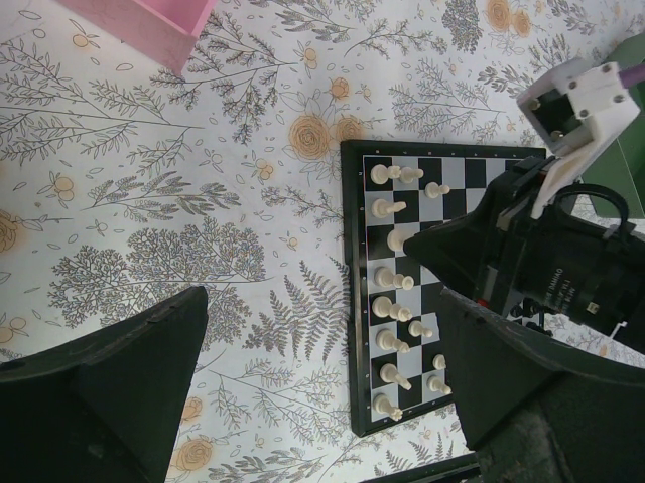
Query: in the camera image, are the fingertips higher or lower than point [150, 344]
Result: higher
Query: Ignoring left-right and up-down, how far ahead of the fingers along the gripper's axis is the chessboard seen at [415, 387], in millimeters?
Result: approx. 68 millimeters
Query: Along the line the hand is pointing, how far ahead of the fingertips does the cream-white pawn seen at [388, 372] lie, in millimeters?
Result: approx. 70 millimeters
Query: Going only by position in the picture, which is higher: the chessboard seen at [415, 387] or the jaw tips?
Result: the jaw tips
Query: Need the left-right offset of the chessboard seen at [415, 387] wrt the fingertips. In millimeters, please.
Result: 96 millimeters to the right
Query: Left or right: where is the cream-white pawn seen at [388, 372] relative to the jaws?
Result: right
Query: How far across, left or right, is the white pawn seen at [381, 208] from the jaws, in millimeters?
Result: 53 millimeters to the right
